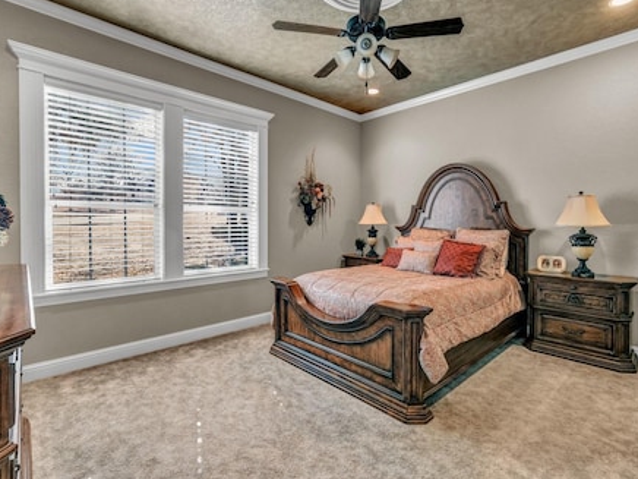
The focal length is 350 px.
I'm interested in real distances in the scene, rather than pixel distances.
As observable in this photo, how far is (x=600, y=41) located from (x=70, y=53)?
15.3 feet

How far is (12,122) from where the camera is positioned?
2763 mm

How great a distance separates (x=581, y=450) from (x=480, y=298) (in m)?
1.22

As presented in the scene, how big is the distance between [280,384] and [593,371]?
2.56 m

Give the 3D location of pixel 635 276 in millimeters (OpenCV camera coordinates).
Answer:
(2855, 327, 2994)

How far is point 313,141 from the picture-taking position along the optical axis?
4775mm

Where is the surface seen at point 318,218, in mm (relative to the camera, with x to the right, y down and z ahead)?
(12, -290, 4891)

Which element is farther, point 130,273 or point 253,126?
point 253,126

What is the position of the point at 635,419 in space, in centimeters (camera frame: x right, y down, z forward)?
(199, 113, 211)

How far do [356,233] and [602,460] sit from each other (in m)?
3.96

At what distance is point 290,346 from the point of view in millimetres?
3217

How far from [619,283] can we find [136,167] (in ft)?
14.2

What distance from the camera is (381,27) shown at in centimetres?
230

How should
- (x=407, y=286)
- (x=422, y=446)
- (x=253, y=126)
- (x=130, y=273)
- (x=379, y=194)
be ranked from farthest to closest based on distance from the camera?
(x=379, y=194) > (x=253, y=126) > (x=130, y=273) > (x=407, y=286) > (x=422, y=446)

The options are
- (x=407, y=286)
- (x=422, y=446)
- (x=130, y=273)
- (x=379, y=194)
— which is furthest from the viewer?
(x=379, y=194)

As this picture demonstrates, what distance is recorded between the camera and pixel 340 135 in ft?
16.8

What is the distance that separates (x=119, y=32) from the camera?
3.16 m

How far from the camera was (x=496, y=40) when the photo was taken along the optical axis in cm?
311

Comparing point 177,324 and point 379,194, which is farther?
point 379,194

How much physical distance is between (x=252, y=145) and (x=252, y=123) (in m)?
0.25

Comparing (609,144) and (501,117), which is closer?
(609,144)

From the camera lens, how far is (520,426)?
2092mm

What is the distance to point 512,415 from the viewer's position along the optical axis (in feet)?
7.27
